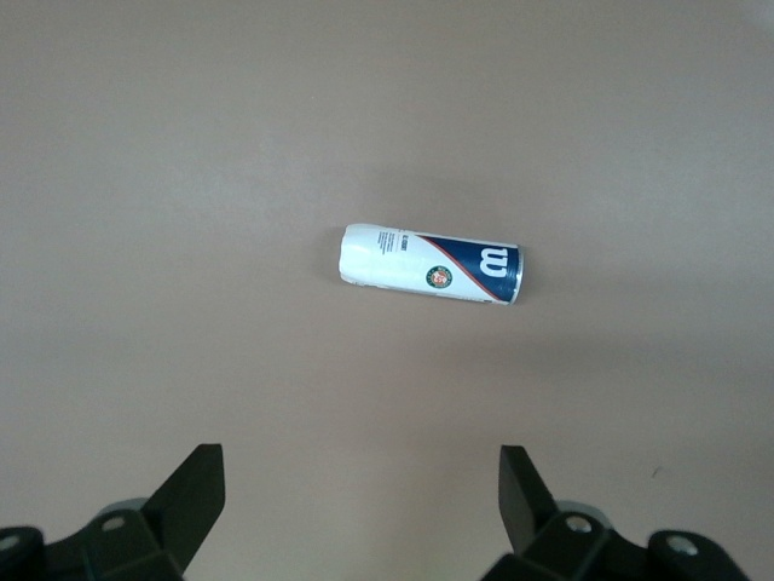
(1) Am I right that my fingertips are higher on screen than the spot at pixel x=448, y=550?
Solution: Yes
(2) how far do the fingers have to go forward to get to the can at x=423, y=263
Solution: 38.1 cm
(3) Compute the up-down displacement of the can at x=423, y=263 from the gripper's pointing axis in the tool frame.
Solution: Up 6.6 cm
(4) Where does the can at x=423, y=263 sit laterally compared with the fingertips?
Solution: Right 4.7 cm
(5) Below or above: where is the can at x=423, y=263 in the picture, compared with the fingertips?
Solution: Above
